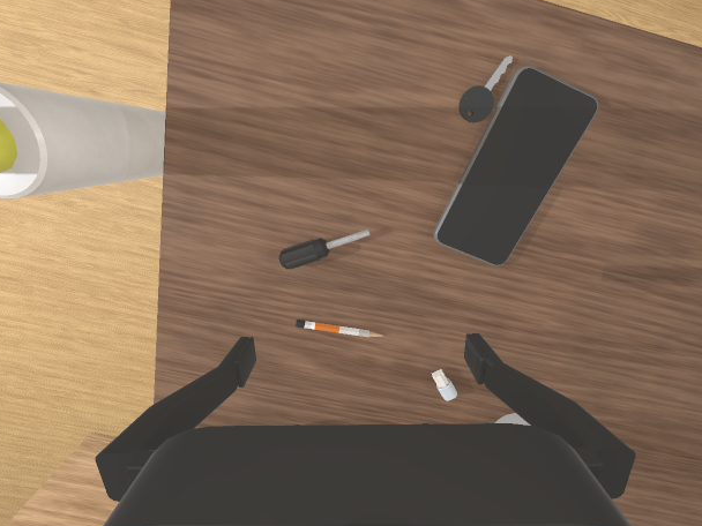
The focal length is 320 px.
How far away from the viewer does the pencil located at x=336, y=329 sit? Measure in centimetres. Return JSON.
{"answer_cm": 31.8}
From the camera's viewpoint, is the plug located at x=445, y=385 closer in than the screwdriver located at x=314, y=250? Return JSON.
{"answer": false}
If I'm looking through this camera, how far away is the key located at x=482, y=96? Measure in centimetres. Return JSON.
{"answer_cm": 24.8}
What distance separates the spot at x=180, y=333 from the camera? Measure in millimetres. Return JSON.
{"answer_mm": 331}
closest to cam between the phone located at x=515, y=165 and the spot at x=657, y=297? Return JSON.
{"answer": "phone located at x=515, y=165"}
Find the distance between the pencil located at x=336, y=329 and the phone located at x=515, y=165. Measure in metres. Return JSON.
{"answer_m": 0.215}
